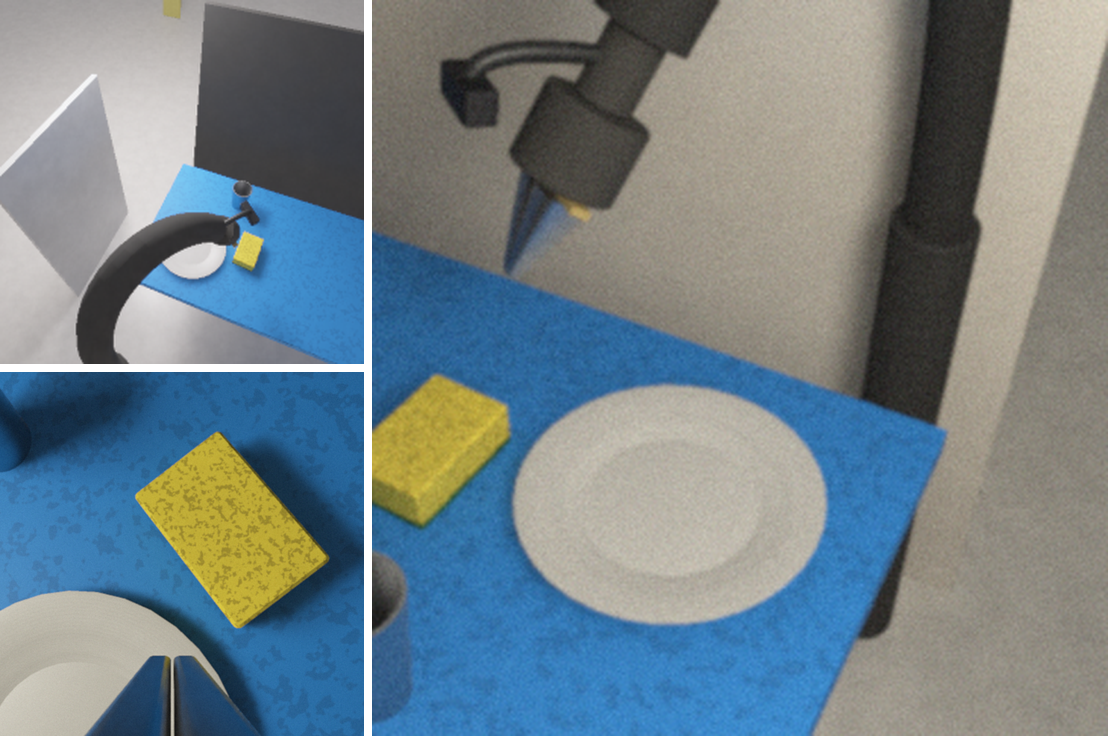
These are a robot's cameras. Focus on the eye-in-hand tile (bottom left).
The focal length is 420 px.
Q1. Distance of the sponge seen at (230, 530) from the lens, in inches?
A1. 10.4 inches

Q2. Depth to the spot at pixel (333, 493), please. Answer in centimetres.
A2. 30.1 centimetres

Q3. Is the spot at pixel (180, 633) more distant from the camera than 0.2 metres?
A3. yes

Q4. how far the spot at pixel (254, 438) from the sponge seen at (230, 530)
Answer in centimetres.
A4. 8.9 centimetres

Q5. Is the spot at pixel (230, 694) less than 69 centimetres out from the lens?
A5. yes

